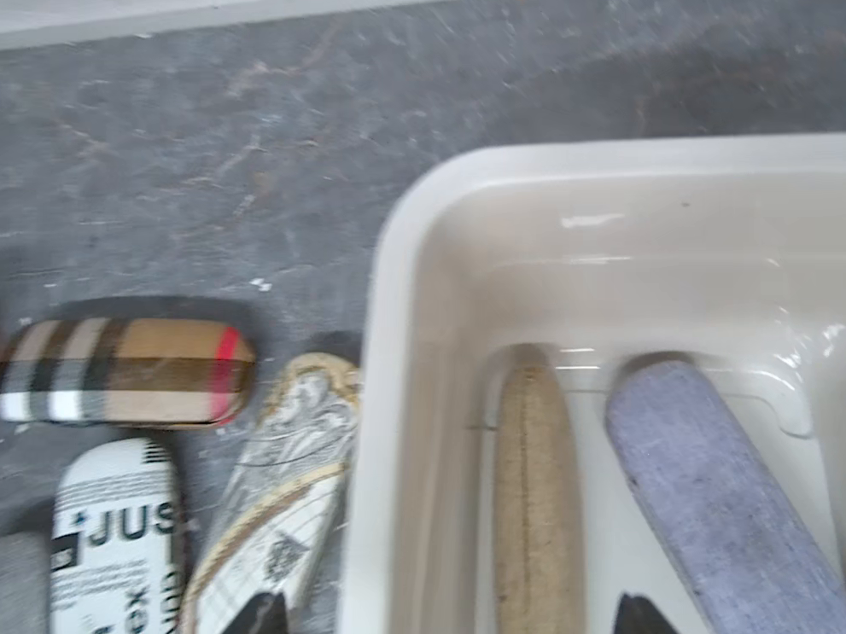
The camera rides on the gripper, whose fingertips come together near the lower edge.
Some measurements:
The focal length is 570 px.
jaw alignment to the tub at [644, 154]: 58 mm right, 44 mm up
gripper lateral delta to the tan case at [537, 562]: 32 mm right
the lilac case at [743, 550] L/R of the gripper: Right
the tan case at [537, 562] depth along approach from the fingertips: 107 mm
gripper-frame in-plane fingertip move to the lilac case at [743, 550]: 125 mm right, 120 mm down
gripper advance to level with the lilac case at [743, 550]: 117 mm
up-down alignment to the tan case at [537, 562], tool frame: 115 mm down
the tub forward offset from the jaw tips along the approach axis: 119 mm
